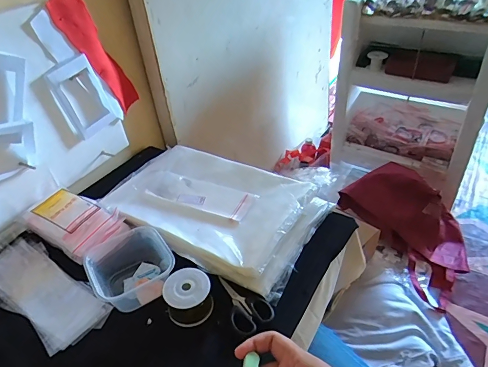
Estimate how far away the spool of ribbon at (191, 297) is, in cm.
53.6
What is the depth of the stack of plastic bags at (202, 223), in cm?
69.5
